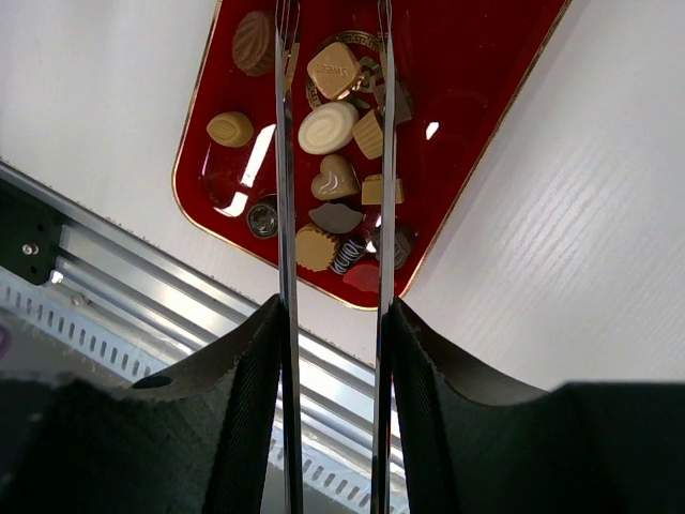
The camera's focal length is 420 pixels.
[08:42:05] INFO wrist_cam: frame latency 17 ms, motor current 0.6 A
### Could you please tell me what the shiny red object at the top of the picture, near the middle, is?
It is a red tray with a thin gold-coloured rim.

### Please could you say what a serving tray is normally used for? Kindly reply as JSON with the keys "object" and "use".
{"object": "serving tray", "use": "holding and carrying food or other small items"}

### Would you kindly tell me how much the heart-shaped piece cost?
Sorry, the photo can't show its price.

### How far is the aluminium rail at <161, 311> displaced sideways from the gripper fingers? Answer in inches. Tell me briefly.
Just about 5.6 inches left.

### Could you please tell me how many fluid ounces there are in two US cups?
There are 16 US fluid ounces in two US cups.

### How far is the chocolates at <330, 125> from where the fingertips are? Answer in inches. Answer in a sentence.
It measures 5.0 inches.

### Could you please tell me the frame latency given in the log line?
17 ms

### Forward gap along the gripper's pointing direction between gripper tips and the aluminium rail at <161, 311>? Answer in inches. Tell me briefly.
Something like 3.8 inches.

